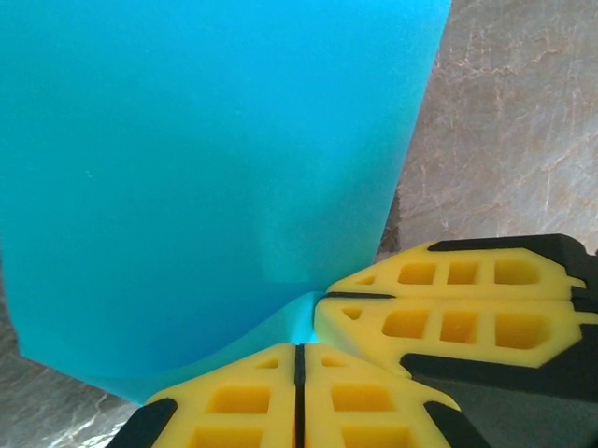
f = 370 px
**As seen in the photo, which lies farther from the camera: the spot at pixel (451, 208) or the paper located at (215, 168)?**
The spot at pixel (451, 208) is further.

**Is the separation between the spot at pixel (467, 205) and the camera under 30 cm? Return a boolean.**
True

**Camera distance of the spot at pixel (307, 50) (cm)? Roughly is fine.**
The camera is 8 cm from the spot at pixel (307, 50).

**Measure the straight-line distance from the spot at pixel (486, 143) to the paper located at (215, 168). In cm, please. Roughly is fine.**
~11 cm

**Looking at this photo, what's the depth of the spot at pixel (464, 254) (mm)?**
The spot at pixel (464, 254) sits about 105 mm away.

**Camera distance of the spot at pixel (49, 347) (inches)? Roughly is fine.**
Somewhere near 3 in.

